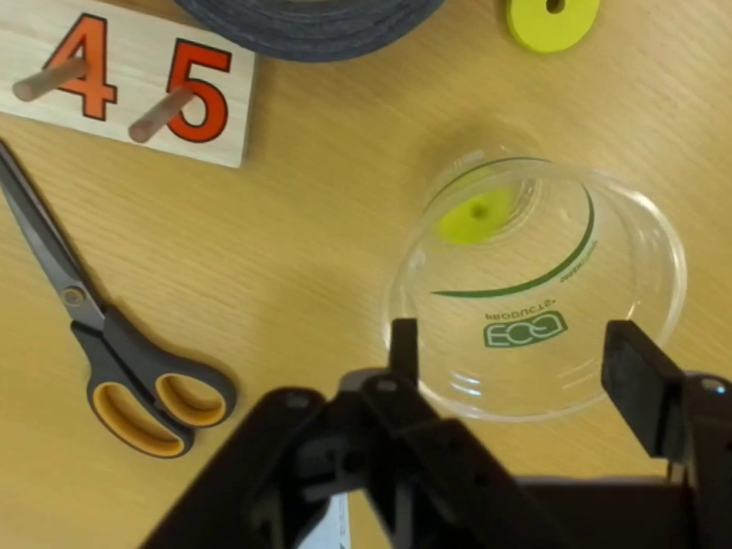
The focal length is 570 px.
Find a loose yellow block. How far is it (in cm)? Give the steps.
Pixel: (548, 33)
Endpoints: (507, 23), (593, 23)
Apparent size = 593 - 507 = 86 px
Physical size ≈ 3.4 cm
Depth = focal length · physical size / apparent size = 570 · 3.4 / 86 = 22.5 cm
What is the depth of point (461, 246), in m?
0.274
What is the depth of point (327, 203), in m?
0.271
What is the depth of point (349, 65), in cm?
23.8
